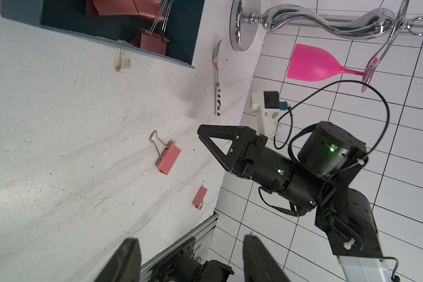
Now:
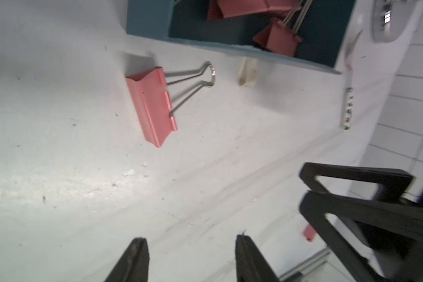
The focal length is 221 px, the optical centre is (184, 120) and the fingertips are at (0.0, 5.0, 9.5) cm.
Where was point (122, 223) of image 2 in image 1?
[5, 199]
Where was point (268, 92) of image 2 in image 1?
[148, 81]
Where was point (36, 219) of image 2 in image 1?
out of view
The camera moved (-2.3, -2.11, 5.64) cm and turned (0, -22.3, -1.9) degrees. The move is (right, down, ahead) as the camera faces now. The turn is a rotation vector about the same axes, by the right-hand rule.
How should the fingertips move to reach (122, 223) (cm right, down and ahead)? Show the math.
Same point in image 1: (5, 199)
Lens distortion: small
Without the rotation = (5, 199) rotated by (0, 22.3, 1.9) degrees = (116, 180)
Parallax in y = 180 − 223 = -43 px
Pixels from centre = 180 − 120 = 60 px
Depth = (focal length × move down − pixels from centre × move ahead) / parallax = (221 × (-2.11) − 60 × 5.64) / (-43) = (-466.31 − 338.4) / (-43) = -804.71 / (-43) = 18.7 cm
Right of the camera ≈ -5.3 cm
Down from the camera ≈ 8.2 cm
Offset = (right, down, depth) − fingertips = (-5.3, 8.2, 18.7) − (0.0, 5.0, 9.5) = (-5.3, 3.2, 9.2) cm
Would closing now pinch that exact spot? no
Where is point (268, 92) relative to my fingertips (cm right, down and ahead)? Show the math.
Same point in image 1: (148, 81)
Lens distortion: small
Without the rotation = (148, 81) rotated by (0, 22.3, 1.9) degrees = (237, 81)
Parallax in x = 237 − 268 = -31 px
Pixels from centre = 237 − 184 = 53 px
Depth = (focal length × move right − pixels from centre × move ahead) / parallax = (221 × (-2.3) − 53 × 5.64) / (-31) = (-508.3 − 298.92) / (-31) = -807.22 / (-31) = 26.0 cm
Right of the camera ≈ 9.8 cm
Down from the camera ≈ -3.1 cm
Offset = (right, down, depth) − fingertips = (9.8, -3.1, 26.0) − (0.0, 5.0, 9.5) = (9.8, -8.1, 16.5) cm
Would closing now pinch that exact spot? no
